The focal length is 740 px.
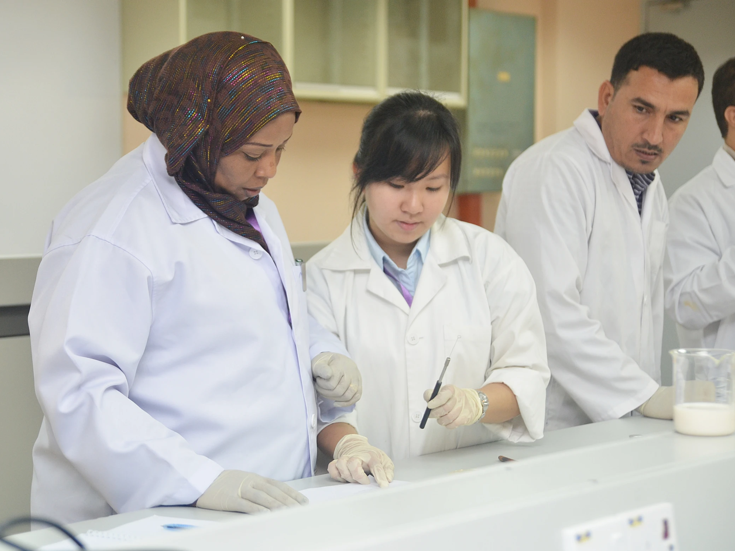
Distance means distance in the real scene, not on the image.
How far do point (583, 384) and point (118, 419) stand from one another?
44.1 inches

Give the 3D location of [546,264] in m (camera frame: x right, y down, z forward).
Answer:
(0.43, -0.03, 1.78)

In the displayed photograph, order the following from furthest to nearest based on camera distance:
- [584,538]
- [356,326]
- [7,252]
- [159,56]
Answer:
[7,252] → [356,326] → [159,56] → [584,538]

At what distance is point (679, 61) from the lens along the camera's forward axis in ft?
5.99

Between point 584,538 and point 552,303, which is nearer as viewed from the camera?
point 584,538

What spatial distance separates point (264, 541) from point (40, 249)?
2.20 meters

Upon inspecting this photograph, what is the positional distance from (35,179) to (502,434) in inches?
72.7

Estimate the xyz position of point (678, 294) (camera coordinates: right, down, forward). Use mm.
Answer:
(881, 53, 2118)

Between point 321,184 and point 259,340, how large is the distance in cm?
242

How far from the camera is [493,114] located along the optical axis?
3593 millimetres

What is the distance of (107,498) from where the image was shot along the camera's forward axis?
3.59 feet

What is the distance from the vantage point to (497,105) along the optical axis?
3591 mm

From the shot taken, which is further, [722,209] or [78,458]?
[722,209]

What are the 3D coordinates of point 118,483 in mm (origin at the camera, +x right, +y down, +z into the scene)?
(-353, 295, 1050)

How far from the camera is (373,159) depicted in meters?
1.53

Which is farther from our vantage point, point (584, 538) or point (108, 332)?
point (108, 332)

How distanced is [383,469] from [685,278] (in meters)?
1.34

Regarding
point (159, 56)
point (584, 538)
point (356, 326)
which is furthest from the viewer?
point (356, 326)

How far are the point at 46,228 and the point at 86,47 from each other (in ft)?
2.14

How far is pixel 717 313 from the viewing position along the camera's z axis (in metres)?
2.04

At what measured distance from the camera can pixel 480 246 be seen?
5.32 ft

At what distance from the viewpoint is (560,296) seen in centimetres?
175

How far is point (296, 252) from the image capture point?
94.9 inches
